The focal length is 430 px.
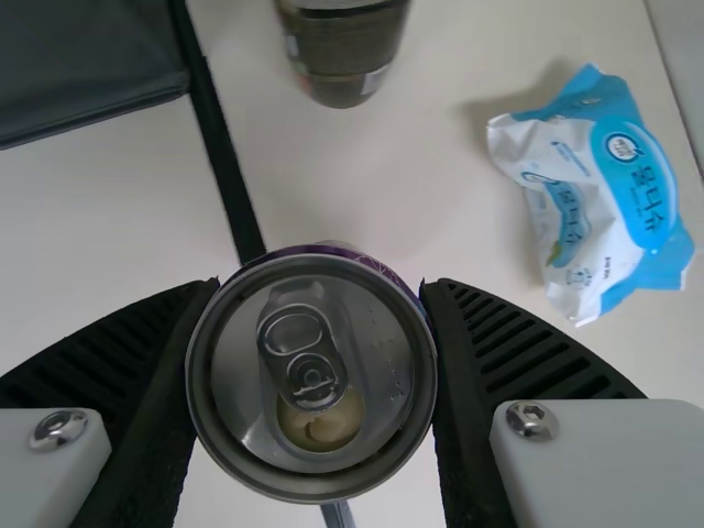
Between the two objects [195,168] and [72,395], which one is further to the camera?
[195,168]

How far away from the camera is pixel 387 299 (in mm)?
96

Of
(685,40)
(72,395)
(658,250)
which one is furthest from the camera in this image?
(685,40)

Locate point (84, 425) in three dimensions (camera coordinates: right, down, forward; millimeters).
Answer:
(-40, 24, 64)

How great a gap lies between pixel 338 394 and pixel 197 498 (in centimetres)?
25.2

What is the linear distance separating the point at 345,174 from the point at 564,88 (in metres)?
0.150

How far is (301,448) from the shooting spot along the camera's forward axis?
0.092 metres

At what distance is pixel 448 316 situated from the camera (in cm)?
10.0

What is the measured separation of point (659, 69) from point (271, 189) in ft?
0.927

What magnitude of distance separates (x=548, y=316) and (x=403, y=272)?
0.104m

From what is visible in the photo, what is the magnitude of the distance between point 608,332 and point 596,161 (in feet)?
0.425

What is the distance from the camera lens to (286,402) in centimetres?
9.1

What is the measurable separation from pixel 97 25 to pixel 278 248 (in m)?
0.153

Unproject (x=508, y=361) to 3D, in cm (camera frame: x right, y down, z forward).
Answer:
(3.1, 1.9, 8.5)

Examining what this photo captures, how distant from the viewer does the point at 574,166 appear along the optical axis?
230mm

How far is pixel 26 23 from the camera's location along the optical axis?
0.648 ft

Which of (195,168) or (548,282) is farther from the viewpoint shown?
(195,168)

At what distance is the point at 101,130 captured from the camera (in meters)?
0.289

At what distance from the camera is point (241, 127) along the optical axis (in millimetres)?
291

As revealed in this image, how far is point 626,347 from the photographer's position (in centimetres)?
29.3

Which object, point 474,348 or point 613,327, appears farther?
point 613,327

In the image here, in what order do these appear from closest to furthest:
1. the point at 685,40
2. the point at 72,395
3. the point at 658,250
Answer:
1. the point at 72,395
2. the point at 658,250
3. the point at 685,40

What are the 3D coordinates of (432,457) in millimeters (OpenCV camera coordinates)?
(54, 129, 288)
